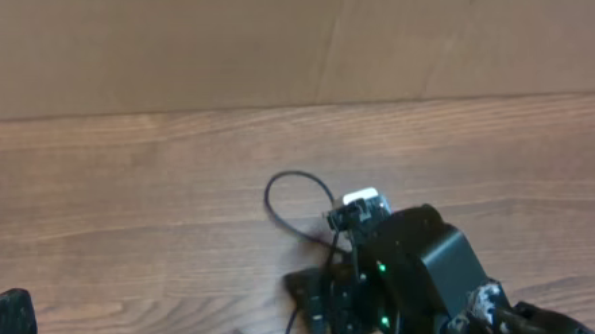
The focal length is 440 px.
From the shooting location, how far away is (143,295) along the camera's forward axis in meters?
0.493

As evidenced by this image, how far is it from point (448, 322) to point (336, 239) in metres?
0.234

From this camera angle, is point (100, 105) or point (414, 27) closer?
point (414, 27)

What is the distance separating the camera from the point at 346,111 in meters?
0.625

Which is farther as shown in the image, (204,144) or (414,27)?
(204,144)

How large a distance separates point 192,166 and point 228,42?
0.171m

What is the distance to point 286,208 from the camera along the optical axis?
555 millimetres

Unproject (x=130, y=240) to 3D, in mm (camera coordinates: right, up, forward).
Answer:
(-204, -90, 519)

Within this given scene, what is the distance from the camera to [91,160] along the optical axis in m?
0.559

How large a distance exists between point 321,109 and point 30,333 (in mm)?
552

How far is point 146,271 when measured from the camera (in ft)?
1.658

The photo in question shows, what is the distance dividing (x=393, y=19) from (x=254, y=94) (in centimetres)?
20.2

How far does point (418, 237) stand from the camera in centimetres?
30.8

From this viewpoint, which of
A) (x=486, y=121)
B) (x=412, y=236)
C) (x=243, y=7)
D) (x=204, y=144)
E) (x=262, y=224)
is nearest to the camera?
(x=412, y=236)

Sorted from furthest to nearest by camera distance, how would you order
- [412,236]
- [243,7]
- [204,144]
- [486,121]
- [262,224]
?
[486,121]
[204,144]
[262,224]
[243,7]
[412,236]

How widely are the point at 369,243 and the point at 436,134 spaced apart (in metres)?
0.327

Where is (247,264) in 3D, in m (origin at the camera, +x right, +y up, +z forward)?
(-0.060, -0.116, 0.520)

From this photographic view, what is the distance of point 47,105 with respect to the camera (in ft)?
1.832

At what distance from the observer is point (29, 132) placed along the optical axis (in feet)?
1.870

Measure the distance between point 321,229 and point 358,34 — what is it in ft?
0.773

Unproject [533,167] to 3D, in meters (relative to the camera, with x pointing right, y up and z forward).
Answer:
(0.310, -0.001, 0.609)

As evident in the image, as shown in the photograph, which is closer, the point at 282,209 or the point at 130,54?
the point at 130,54

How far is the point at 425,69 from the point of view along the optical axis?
584 millimetres
